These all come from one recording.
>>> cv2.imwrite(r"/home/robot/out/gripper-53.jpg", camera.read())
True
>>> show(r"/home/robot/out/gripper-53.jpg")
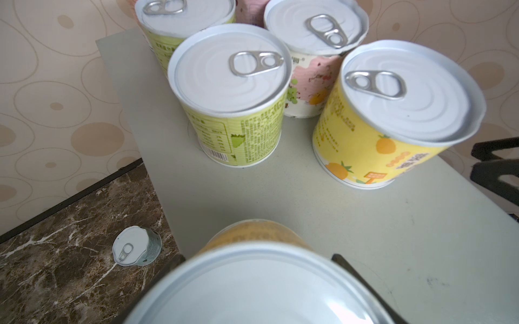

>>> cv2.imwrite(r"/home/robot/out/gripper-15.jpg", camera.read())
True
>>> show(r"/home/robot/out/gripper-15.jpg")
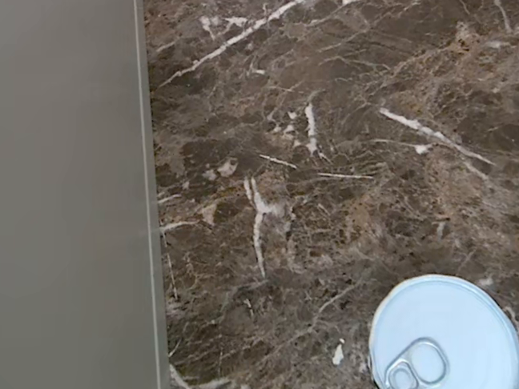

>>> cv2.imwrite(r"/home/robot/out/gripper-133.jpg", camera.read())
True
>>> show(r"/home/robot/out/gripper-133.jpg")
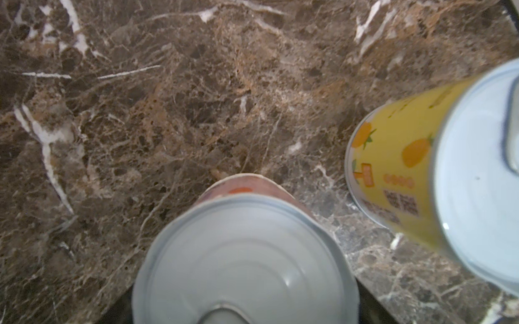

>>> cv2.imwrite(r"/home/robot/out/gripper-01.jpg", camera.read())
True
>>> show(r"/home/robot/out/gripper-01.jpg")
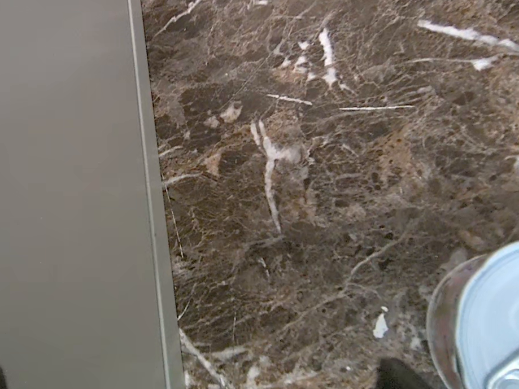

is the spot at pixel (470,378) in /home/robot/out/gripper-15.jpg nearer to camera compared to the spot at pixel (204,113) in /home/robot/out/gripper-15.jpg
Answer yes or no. yes
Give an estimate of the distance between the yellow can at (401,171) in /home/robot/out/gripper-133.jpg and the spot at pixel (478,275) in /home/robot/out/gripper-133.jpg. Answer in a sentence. The yellow can at (401,171) in /home/robot/out/gripper-133.jpg and the spot at pixel (478,275) in /home/robot/out/gripper-133.jpg are 3.8 cm apart.
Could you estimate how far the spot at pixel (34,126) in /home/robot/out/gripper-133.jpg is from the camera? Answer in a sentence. The spot at pixel (34,126) in /home/robot/out/gripper-133.jpg is at a depth of 12.1 cm.
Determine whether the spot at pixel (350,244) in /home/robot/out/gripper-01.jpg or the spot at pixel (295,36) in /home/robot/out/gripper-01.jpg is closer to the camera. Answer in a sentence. For the spot at pixel (350,244) in /home/robot/out/gripper-01.jpg versus the spot at pixel (295,36) in /home/robot/out/gripper-01.jpg, closer to the camera is the spot at pixel (350,244) in /home/robot/out/gripper-01.jpg.
